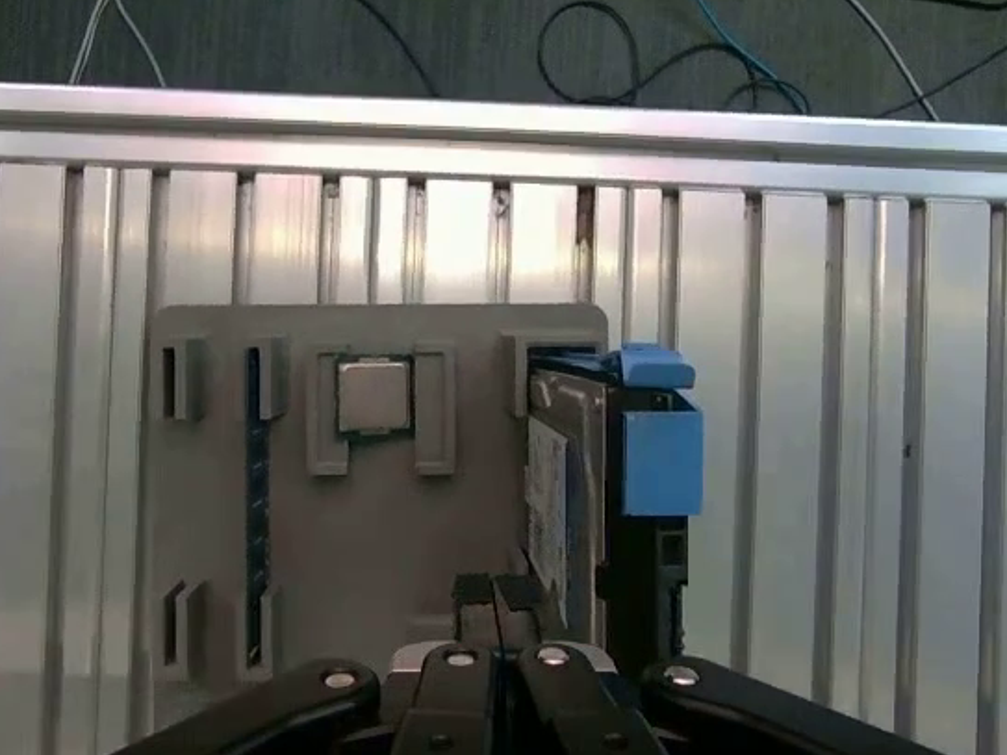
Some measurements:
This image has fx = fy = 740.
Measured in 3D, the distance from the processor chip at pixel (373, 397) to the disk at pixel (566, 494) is 5 inches.
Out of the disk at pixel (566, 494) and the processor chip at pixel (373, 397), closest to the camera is the disk.
